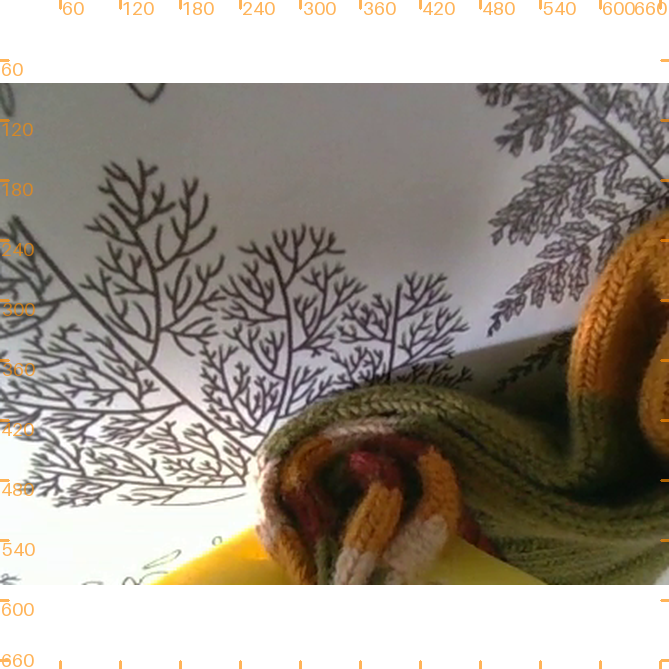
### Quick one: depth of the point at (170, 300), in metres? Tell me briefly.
Close to 0.067 metres.

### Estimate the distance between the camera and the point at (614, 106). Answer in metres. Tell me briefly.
Approximately 0.064 metres.

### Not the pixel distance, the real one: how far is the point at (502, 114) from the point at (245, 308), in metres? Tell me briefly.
Close to 0.034 metres.

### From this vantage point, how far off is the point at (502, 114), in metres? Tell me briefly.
About 0.062 metres from the camera.

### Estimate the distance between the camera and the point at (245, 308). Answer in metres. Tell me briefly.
Estimated at 0.070 metres.

